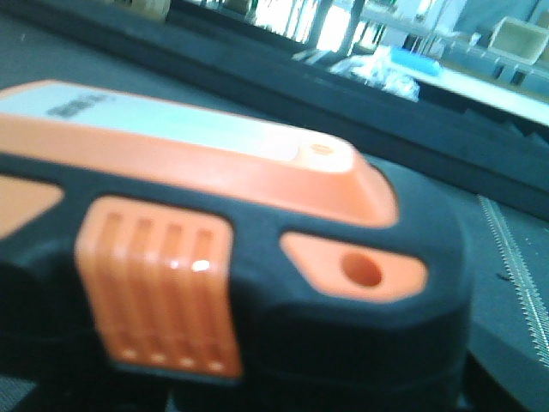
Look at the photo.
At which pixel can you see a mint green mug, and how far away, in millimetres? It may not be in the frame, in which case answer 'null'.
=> null
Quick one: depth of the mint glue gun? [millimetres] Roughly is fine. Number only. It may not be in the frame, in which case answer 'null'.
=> null
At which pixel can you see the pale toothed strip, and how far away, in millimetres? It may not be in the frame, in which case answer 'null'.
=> 515,274, 462 mm
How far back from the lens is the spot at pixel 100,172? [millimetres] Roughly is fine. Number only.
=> 68
